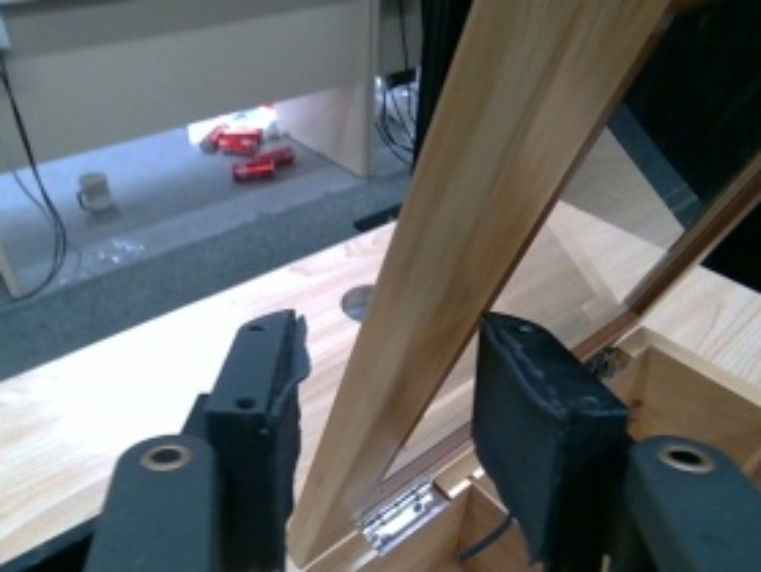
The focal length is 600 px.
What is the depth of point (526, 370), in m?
0.080
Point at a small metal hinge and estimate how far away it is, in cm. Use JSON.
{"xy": [395, 521], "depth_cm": 23.6}
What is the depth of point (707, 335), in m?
0.426
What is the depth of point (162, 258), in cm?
171.4
